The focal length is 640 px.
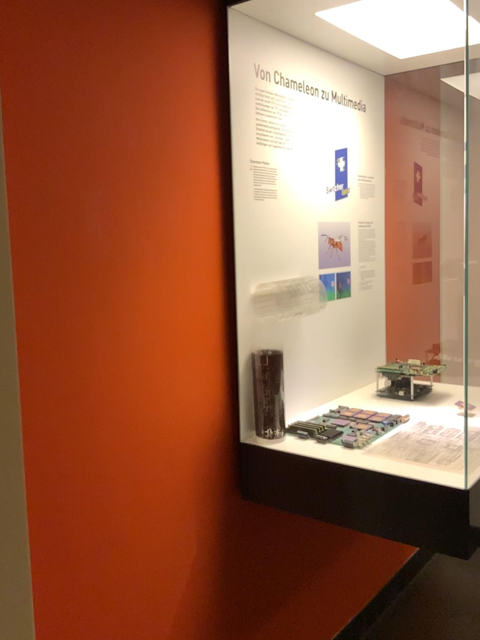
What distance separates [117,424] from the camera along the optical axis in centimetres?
134

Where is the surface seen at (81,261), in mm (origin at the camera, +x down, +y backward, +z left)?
(-115, -1243, 311)

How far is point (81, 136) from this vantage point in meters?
1.22

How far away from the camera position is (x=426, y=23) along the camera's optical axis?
1.65 m

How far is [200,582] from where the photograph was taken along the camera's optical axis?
1597 mm

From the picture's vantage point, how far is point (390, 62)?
6.15ft

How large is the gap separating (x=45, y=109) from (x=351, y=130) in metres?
1.03

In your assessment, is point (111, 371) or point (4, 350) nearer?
point (4, 350)

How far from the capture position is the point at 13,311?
103 centimetres

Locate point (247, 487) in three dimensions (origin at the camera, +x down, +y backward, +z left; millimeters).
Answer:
(440, -1694, -21)

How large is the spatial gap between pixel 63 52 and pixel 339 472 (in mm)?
1063

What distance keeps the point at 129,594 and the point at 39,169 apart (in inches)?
35.7

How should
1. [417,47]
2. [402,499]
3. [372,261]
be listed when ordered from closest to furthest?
1. [402,499]
2. [417,47]
3. [372,261]

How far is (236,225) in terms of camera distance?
1608 mm

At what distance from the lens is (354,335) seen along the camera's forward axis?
6.63ft

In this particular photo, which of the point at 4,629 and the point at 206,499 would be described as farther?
the point at 206,499

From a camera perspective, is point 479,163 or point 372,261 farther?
point 372,261

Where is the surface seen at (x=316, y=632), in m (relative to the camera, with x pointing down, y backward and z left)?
(1.00, -2.08, -0.24)

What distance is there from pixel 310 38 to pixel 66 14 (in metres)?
0.83

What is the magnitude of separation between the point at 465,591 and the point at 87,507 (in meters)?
1.88

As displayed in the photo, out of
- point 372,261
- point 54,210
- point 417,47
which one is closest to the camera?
point 54,210

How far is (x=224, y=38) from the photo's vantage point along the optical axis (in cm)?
152

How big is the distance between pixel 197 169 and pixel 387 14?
0.64m
